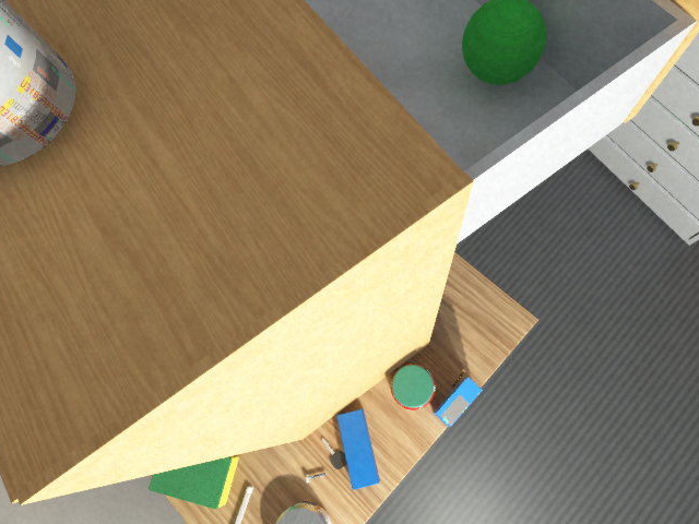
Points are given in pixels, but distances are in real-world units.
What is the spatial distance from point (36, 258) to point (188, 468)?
58.2cm

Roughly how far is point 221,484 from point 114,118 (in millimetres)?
613

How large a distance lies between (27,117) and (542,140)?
29.2cm

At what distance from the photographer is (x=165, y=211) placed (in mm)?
250

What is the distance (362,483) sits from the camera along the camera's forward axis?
69.6cm

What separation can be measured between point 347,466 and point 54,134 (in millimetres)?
605

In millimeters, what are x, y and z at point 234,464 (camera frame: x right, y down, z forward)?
(-181, 320, 743)

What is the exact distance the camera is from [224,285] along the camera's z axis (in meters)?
0.23

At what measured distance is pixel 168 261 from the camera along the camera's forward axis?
24.1cm

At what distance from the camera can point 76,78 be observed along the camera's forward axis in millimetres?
286

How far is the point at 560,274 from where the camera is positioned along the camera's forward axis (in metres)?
1.60

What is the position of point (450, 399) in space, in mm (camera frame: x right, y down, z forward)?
(146, 198, 668)

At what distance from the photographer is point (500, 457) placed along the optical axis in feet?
4.74

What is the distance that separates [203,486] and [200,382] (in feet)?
1.93

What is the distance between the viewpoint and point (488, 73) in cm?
37.8

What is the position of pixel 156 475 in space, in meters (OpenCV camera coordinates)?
(-0.298, 0.330, 0.731)

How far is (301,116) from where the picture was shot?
0.26 metres

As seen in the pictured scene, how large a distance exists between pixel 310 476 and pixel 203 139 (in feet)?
2.03
